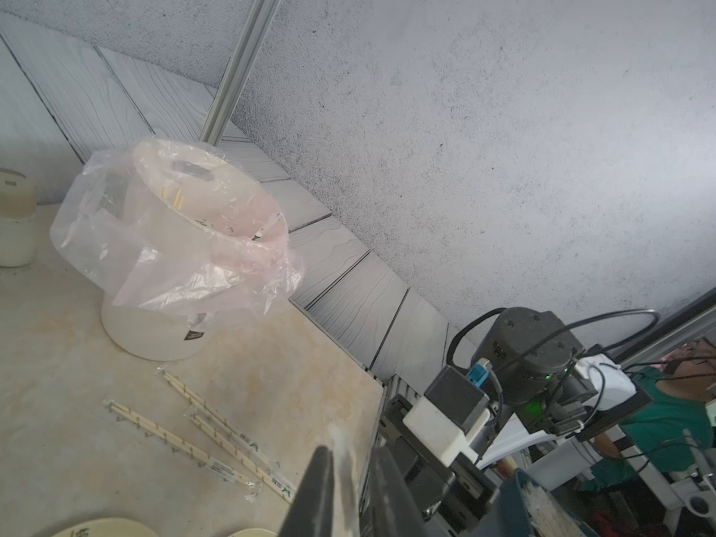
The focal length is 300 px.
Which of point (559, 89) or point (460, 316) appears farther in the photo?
point (460, 316)

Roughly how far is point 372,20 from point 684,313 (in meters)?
0.801

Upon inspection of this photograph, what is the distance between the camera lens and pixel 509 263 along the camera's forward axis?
660 mm

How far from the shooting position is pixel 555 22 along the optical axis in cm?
54.3

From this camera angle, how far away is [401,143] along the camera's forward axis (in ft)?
2.135

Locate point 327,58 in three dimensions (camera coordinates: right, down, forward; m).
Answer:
(-0.066, -0.407, 0.642)

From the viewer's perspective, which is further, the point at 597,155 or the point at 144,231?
the point at 597,155

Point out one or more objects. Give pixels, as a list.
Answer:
- sleeve (340,450)

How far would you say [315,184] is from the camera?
718 mm

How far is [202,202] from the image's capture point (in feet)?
1.389

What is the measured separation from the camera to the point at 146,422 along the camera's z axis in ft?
1.175

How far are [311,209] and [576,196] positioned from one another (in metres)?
0.540

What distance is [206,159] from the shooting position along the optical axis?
1.394 ft

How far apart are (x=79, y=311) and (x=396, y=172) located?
600 mm

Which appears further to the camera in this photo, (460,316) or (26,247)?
(460,316)

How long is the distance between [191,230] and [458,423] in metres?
0.293

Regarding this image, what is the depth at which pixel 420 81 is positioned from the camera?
61.4 centimetres

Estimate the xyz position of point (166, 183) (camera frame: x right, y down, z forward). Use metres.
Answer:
(-0.251, -0.103, 0.385)
